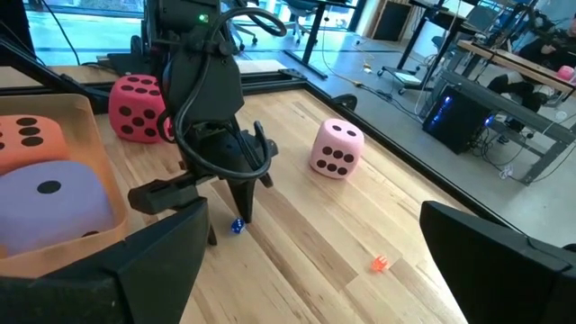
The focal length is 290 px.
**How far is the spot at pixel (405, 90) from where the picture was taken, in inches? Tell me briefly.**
The spot at pixel (405, 90) has a depth from the camera of 148.6 inches.

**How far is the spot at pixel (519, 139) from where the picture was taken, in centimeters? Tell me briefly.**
The spot at pixel (519, 139) has a depth from the camera of 280.0 centimeters.

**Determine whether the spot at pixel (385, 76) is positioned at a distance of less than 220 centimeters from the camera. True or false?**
False

